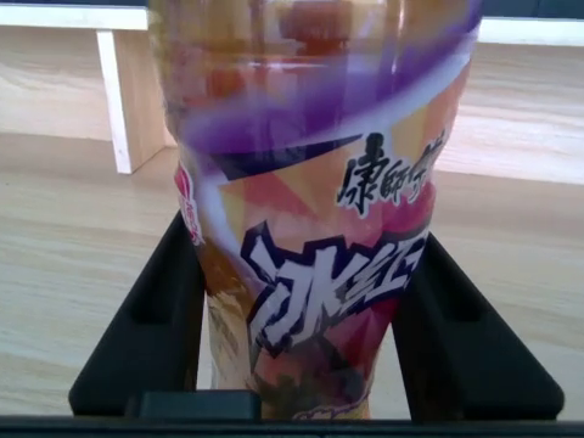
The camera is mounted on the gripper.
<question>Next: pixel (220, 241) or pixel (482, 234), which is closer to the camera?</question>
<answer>pixel (220, 241)</answer>
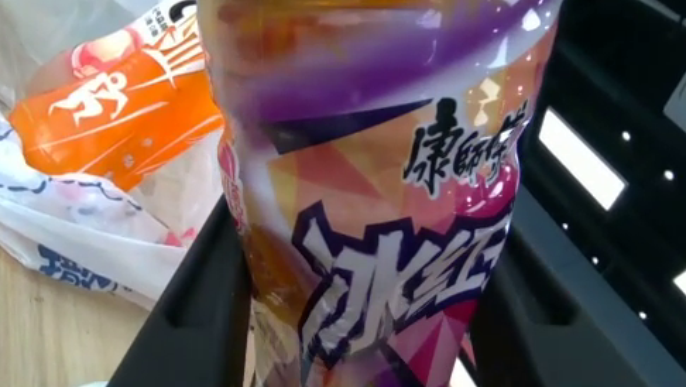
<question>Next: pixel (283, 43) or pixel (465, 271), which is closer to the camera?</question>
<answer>pixel (283, 43)</answer>
